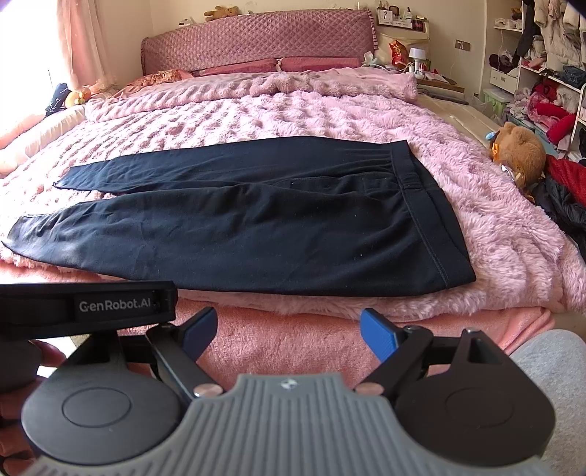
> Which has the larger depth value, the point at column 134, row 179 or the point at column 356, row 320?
point at column 134, row 179
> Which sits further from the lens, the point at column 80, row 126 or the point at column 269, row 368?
point at column 80, row 126
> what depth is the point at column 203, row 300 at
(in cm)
32.3
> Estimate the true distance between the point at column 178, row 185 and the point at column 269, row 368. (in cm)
34.7
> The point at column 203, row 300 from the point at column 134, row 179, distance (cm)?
37.9
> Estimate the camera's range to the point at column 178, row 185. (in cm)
45.6
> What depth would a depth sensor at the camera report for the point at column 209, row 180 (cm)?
48.2
